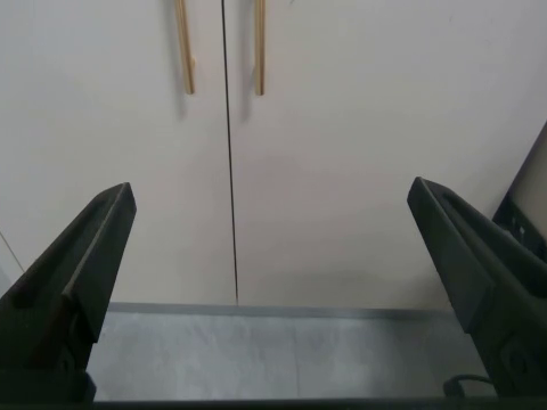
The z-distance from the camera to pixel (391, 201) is twenty-one inches.
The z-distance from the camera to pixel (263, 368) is twenty-eight inches.
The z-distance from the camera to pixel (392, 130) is eighteen inches.
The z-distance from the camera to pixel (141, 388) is twenty-six inches.
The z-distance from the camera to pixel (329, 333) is thirty inches.
